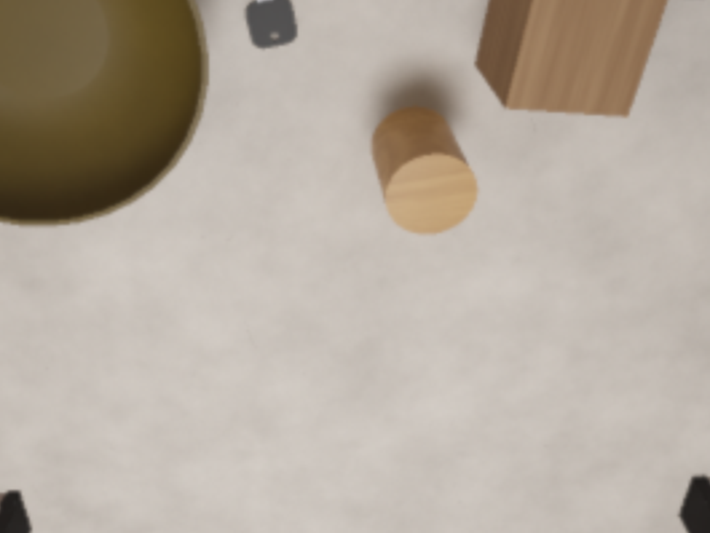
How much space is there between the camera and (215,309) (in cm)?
46.6

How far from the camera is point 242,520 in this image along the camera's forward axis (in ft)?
1.905

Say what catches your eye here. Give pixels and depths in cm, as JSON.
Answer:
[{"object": "cylinder", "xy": [421, 172], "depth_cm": 36.3}, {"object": "bowl", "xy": [6, 36], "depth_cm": 35.3}, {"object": "cube", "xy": [569, 33], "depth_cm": 33.1}, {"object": "key", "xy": [269, 12], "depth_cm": 36.3}]

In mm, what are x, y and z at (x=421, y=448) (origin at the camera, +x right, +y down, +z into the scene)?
(44, 126, 554)

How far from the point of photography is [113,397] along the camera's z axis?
49.9 cm

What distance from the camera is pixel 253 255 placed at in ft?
1.467

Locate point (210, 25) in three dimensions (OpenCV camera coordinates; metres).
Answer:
(-0.072, -0.119, 0.366)

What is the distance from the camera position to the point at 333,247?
17.71 inches

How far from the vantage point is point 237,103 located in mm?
391

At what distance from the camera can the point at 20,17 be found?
349 mm

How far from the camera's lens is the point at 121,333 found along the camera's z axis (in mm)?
470

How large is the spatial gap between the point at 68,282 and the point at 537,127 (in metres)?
0.281
